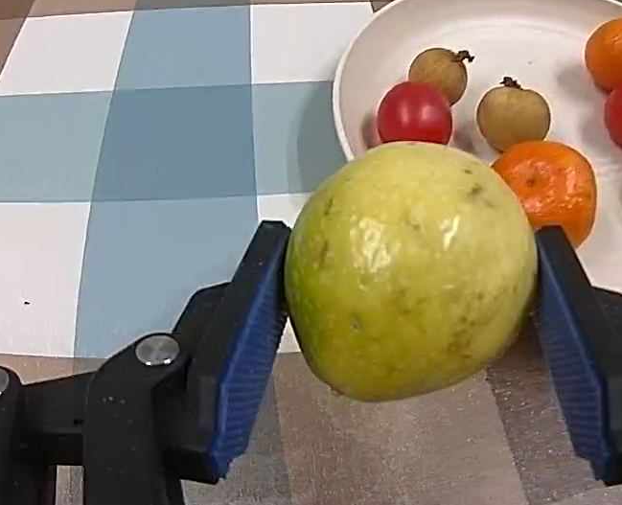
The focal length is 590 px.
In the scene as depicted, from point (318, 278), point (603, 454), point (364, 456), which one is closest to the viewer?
point (603, 454)

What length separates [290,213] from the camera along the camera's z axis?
0.722 feet

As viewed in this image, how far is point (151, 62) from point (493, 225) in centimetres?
21.6

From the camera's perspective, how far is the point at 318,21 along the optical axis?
287 millimetres

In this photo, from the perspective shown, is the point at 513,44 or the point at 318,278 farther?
the point at 513,44

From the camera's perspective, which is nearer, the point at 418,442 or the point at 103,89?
the point at 418,442

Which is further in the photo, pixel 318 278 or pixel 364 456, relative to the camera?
pixel 364 456

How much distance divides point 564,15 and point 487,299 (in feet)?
0.782

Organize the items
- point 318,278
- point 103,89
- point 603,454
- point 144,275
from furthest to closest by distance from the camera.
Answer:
point 103,89 → point 144,275 → point 318,278 → point 603,454

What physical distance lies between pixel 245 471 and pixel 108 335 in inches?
2.47

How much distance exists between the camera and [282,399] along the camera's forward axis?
180mm

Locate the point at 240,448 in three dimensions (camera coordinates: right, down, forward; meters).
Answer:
(-0.012, 0.031, 0.088)

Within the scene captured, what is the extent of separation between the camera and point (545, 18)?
0.272 m

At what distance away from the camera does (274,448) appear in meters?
0.171

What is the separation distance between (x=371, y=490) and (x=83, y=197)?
0.148 metres

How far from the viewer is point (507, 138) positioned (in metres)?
0.216

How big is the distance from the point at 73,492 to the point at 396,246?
0.434 ft

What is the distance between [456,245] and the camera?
0.318ft

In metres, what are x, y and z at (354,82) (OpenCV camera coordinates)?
(0.017, -0.068, 0.229)

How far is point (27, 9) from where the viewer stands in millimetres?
290

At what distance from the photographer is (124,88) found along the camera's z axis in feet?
0.840

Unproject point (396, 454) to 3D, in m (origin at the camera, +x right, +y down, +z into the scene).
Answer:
(0.023, 0.062, 0.170)

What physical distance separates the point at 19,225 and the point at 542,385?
0.196 metres
